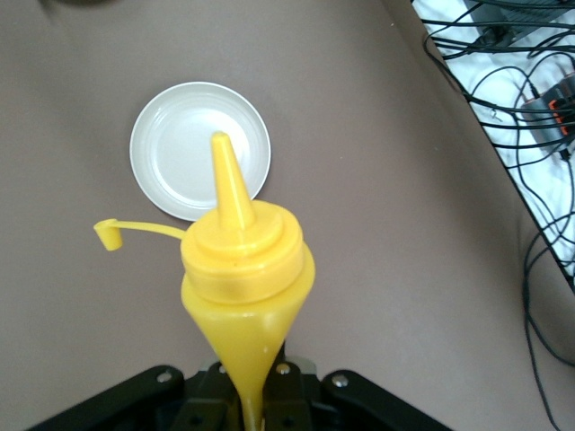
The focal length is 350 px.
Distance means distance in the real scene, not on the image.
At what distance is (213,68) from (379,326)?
480 mm

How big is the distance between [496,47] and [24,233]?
0.76m

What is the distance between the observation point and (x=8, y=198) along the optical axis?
499mm

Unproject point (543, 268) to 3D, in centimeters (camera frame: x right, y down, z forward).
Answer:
(43.4, 8.9, 59.1)

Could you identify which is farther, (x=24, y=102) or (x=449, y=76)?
(x=449, y=76)

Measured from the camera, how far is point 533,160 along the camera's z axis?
0.57m

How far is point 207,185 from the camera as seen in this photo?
519 mm

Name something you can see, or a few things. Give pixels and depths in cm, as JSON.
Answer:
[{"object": "bottle", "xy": [247, 260], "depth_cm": 10.0}]

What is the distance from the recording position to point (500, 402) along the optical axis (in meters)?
0.60

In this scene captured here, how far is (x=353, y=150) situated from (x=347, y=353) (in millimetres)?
329

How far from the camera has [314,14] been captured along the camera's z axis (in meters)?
0.52

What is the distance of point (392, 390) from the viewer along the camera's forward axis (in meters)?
0.58

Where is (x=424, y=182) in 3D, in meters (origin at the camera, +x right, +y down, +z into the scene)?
(0.217, -0.056, 0.558)

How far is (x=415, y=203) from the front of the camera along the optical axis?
559 mm

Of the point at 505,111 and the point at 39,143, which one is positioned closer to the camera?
the point at 39,143

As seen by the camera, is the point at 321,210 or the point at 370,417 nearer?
the point at 370,417

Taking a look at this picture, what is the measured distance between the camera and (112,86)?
49.9 centimetres

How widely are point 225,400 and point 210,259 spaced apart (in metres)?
0.04
